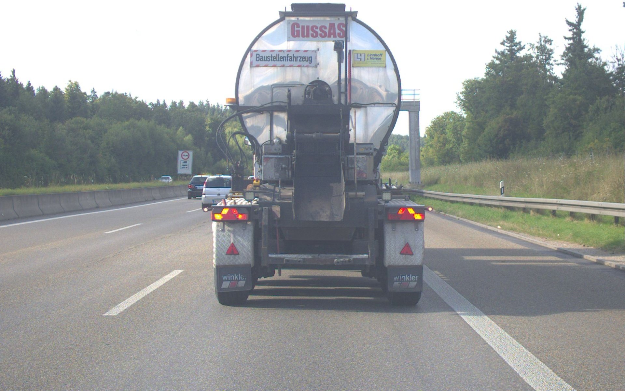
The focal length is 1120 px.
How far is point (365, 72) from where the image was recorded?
1311cm

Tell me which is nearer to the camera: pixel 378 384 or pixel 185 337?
pixel 378 384

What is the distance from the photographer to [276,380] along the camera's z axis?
8.33m

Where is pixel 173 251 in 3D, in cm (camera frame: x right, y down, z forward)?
(-279, 120, 2270)

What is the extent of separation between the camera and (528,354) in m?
9.65

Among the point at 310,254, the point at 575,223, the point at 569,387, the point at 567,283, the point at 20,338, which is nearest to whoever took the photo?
the point at 569,387

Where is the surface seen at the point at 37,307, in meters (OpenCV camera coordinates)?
(-3.16, 1.33, 12.89)

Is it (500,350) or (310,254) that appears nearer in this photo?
(500,350)

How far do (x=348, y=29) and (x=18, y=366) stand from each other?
6.05m

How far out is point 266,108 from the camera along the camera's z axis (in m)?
12.9

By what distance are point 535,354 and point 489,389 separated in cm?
168

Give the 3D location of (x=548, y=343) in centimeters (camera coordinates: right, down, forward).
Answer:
(222, 140, 1040)

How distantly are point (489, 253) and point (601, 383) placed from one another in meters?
14.0

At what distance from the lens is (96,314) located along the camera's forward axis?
40.1 feet

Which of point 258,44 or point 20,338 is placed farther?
point 258,44

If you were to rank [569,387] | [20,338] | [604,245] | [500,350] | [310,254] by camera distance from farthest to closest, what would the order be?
[604,245]
[310,254]
[20,338]
[500,350]
[569,387]

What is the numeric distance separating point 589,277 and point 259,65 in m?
6.95

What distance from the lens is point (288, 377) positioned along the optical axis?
8.48m

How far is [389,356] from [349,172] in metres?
3.82

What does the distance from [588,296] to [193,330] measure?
5905 millimetres

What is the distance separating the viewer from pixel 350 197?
41.4 ft

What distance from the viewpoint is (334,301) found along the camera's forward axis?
13.2 meters

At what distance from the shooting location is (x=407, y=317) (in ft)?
40.6
